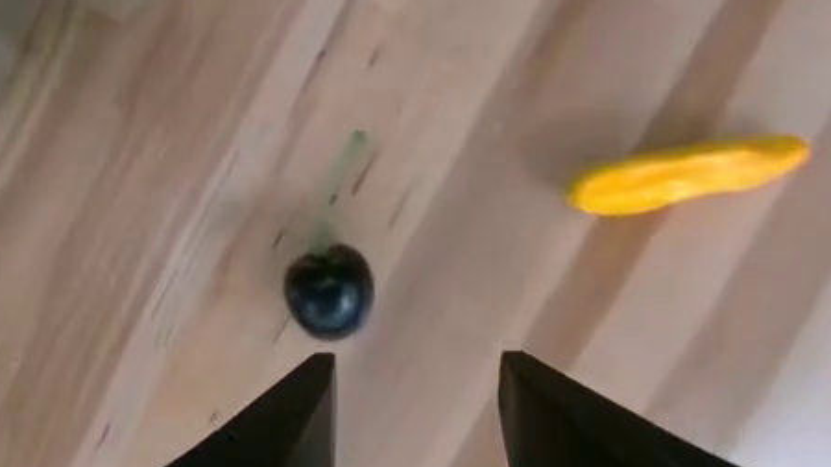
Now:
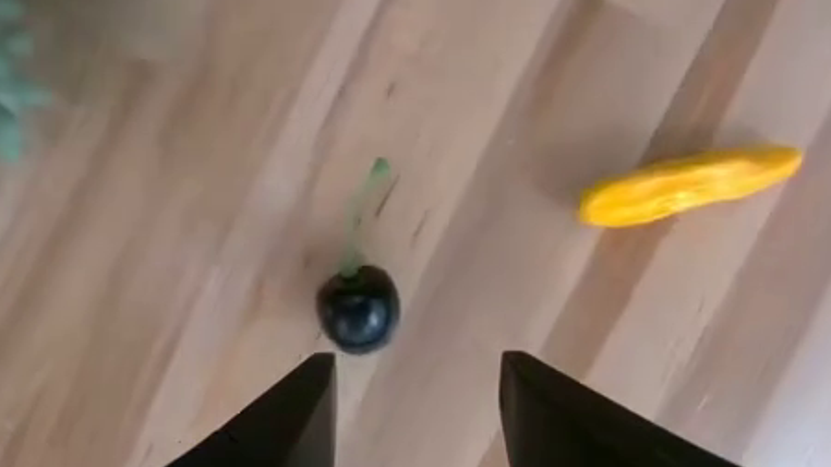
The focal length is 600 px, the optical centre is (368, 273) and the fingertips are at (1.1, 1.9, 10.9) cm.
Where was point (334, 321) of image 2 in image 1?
[301, 303]
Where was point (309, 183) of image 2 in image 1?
[282, 154]
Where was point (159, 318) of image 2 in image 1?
[117, 292]
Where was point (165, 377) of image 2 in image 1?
[123, 355]
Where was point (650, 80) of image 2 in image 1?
[652, 58]
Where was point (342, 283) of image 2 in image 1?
[313, 263]
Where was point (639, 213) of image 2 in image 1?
[634, 201]
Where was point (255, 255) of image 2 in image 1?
[222, 229]
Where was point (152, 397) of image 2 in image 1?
[109, 376]
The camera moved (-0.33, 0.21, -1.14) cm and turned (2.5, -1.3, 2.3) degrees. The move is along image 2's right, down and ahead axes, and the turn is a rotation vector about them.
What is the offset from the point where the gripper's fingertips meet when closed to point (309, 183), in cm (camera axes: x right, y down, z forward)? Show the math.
In image 1: (282, 154)
Lens distortion: small
Without the rotation = (282, 154) rotated by (-2.5, 1.3, -2.3) degrees = (292, 185)
Parallax in x = 292 - 309 = -17 px
Pixels from centre = 292 - 368 = -76 px
Depth = (focal length · move right - pixels from centre · move ahead) / parallax = (600 · (-0.33) - (-76) · (-1.14)) / (-17) = (-198 - 86.64) / (-17) = -284.64 / (-17) = 16.7 cm
Right of the camera = (x - centre x) · depth / focal length = (309 - 368) · 16.7 / 600 = -1.6 cm
Down from the camera = (y - centre y) · depth / focal length = (183 - 273) · 16.7 / 600 = -2.5 cm
From the fingertips = (right, down, depth) - fingertips = (-1.6, -2.5, 16.7) - (1.1, 1.9, 10.9) = (-2.7, -4.4, 5.8) cm
If I closed now, would that point be between the fingertips? no
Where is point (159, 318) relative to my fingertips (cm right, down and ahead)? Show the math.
In image 1: (117, 292)
Lens distortion: small
Without the rotation = (117, 292) rotated by (-2.5, 1.3, -2.3) degrees = (134, 328)
Parallax in x = 134 - 159 = -25 px
Pixels from centre = 134 - 368 = -234 px
Depth = (focal length · move right - pixels from centre · move ahead) / parallax = (600 · (-0.33) - (-234) · (-1.14)) / (-25) = (-198 - 266.76) / (-25) = -464.76 / (-25) = 18.6 cm
Right of the camera = (x - centre x) · depth / focal length = (159 - 368) · 18.6 / 600 = -6.5 cm
Down from the camera = (y - centre y) · depth / focal length = (318 - 273) · 18.6 / 600 = 1.4 cm
From the fingertips = (right, down, depth) - fingertips = (-6.5, 1.4, 18.6) - (1.1, 1.9, 10.9) = (-7.6, -0.5, 7.7) cm
If I closed now, would that point be between the fingertips? no
